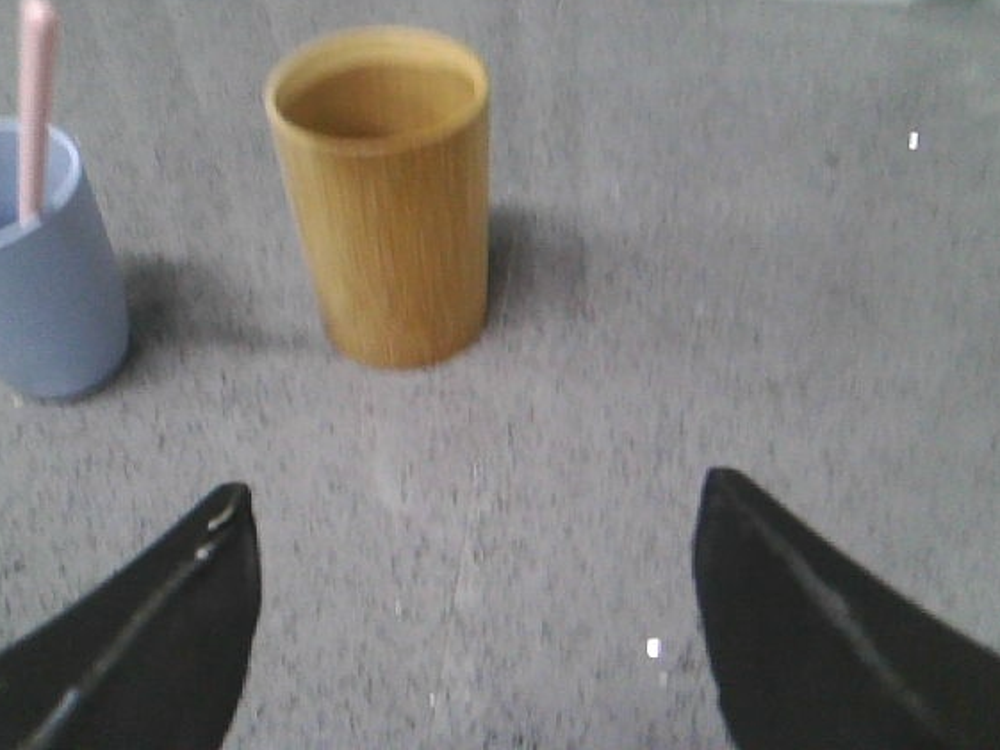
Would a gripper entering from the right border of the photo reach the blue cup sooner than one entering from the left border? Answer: no
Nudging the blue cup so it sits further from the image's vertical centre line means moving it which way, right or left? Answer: left
